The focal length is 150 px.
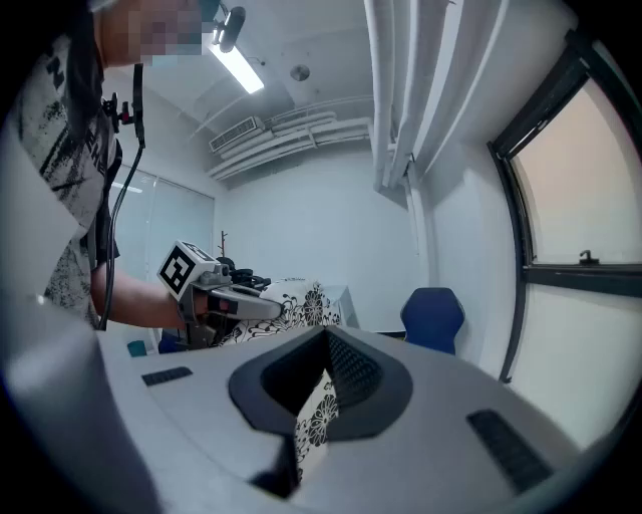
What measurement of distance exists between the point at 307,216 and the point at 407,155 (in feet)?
4.827

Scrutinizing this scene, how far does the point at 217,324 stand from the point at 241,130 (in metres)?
2.488

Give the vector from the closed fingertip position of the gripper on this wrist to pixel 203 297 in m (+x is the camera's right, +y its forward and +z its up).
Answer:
(-0.162, 0.070, -0.007)

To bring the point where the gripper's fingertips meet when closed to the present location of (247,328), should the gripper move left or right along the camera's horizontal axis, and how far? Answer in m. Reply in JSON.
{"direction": "left", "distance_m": 0.105}

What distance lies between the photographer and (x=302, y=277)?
214.3 cm

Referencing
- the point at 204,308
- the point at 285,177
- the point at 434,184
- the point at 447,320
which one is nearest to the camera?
the point at 204,308

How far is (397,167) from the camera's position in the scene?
1310 millimetres

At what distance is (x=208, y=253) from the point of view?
2261 mm

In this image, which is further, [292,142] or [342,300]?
[292,142]

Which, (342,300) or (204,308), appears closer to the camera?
(204,308)

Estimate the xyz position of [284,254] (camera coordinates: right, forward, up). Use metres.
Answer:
(-0.581, 2.233, 0.007)

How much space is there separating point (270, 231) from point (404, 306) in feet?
6.837

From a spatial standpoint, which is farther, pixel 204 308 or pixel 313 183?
pixel 313 183

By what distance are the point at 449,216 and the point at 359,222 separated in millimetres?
1083

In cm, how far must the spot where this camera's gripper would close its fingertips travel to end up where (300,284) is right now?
13.8

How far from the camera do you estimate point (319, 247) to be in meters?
2.085

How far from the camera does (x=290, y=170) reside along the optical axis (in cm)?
226.4

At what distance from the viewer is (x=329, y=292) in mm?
1682

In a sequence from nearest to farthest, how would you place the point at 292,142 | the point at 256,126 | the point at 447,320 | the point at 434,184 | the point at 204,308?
the point at 204,308 → the point at 447,320 → the point at 434,184 → the point at 256,126 → the point at 292,142

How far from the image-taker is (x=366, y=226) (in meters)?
1.920

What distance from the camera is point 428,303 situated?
0.950 metres

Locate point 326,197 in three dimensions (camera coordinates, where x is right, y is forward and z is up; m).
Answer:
(0.049, 2.080, 0.823)

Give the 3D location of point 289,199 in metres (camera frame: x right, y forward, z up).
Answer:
(-0.522, 2.243, 0.864)

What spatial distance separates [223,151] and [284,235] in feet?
5.738

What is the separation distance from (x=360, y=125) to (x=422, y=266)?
1.866 m

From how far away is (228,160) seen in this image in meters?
2.004

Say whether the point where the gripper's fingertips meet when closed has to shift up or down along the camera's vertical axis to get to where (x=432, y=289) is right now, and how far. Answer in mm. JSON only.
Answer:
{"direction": "down", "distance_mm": 207}
